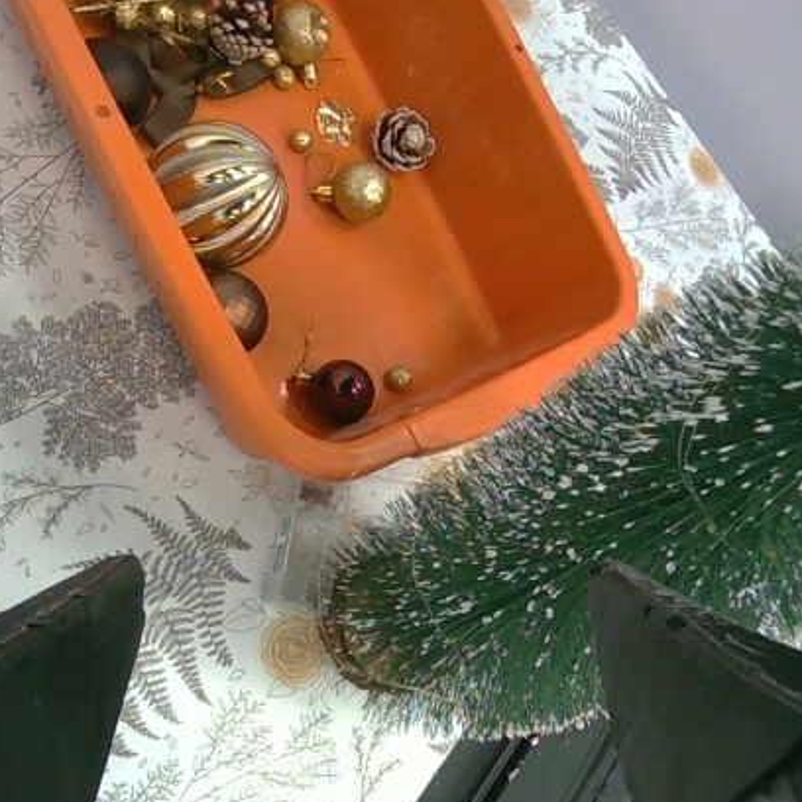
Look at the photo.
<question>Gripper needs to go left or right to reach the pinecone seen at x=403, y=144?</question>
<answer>Right.</answer>
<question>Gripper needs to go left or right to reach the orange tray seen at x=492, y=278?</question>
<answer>Right.</answer>
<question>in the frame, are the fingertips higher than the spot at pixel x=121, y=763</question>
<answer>Yes.</answer>
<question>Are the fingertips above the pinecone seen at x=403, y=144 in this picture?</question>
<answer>No.</answer>
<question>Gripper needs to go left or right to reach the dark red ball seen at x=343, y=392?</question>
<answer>Left.</answer>
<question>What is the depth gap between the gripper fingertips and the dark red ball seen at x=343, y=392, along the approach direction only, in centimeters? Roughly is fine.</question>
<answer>Around 24 centimeters.</answer>
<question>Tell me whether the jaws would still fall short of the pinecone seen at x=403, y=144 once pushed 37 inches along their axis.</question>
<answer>No.</answer>
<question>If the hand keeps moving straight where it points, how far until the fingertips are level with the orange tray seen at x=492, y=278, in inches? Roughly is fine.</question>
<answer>Around 14 inches.</answer>
